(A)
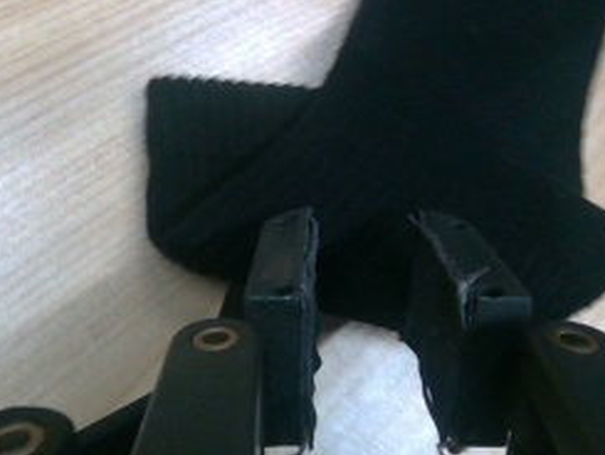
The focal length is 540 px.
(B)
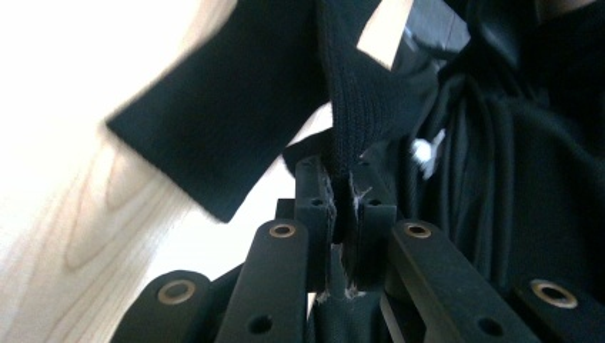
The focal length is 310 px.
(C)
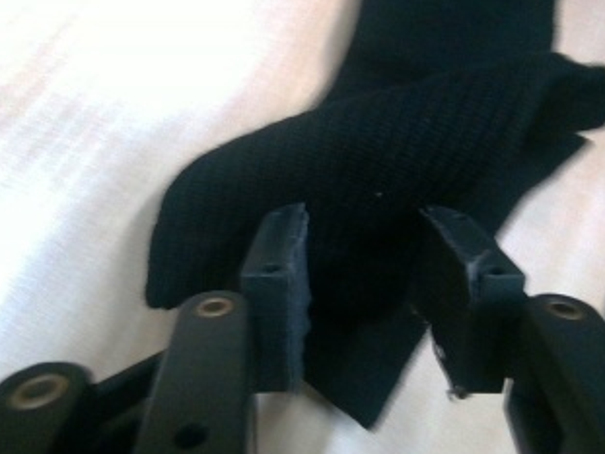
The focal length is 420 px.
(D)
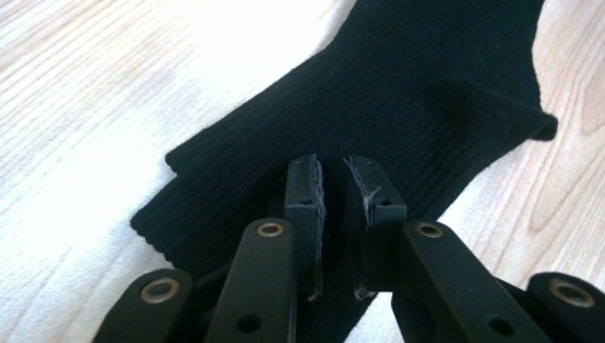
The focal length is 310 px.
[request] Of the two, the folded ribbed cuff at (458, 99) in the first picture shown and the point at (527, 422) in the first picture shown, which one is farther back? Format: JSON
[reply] {"value": "folded ribbed cuff at (458, 99) in the first picture shown"}
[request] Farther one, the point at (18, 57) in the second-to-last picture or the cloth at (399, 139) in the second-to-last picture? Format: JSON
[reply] {"value": "point at (18, 57) in the second-to-last picture"}
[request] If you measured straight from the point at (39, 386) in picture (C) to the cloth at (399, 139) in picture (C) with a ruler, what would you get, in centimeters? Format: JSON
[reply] {"value_cm": 8.4}
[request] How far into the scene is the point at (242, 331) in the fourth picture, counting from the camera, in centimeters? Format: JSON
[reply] {"value_cm": 4.8}
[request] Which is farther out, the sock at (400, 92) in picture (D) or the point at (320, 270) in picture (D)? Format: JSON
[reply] {"value": "sock at (400, 92) in picture (D)"}
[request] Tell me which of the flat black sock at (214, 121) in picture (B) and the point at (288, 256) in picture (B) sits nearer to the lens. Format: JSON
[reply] {"value": "point at (288, 256) in picture (B)"}
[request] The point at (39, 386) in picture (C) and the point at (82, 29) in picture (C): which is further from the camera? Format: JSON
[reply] {"value": "point at (82, 29) in picture (C)"}
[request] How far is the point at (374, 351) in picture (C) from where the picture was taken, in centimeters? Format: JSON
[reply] {"value_cm": 11.2}
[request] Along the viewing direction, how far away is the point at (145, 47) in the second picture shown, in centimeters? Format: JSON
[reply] {"value_cm": 15.2}
